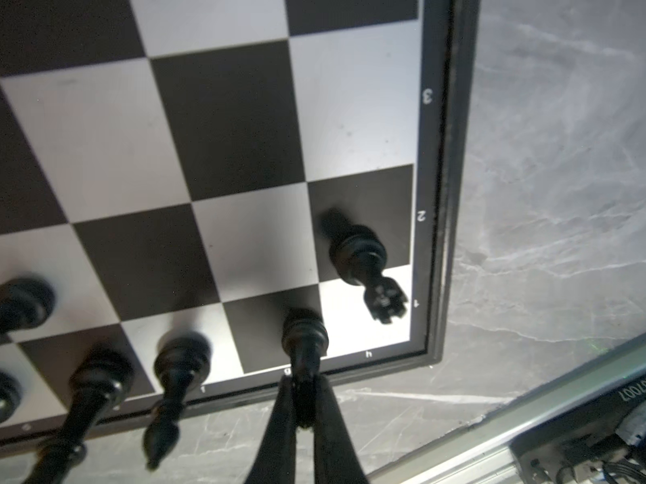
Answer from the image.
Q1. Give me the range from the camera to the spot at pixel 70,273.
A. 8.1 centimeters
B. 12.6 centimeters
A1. A

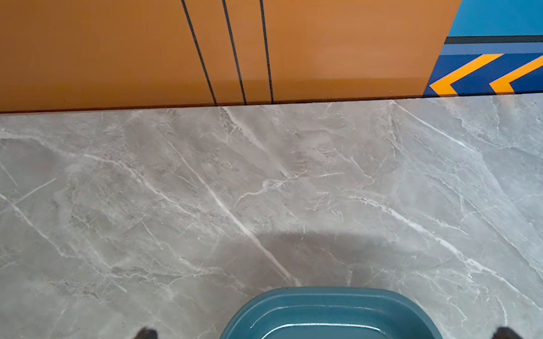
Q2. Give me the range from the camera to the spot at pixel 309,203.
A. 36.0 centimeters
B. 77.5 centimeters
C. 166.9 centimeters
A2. A

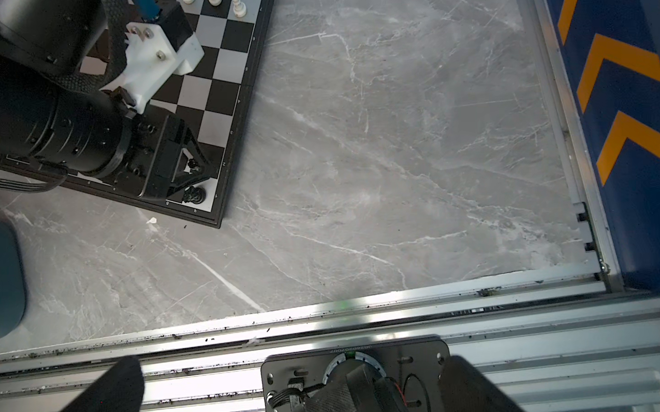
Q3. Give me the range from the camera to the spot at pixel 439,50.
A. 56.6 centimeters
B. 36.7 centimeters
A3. B

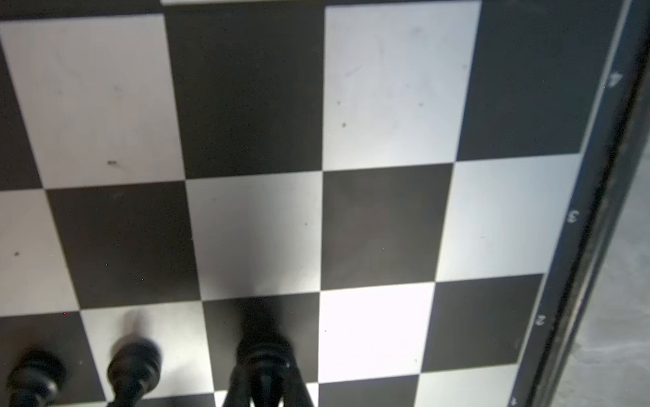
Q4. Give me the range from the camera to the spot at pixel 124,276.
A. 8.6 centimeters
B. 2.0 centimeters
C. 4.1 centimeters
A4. A

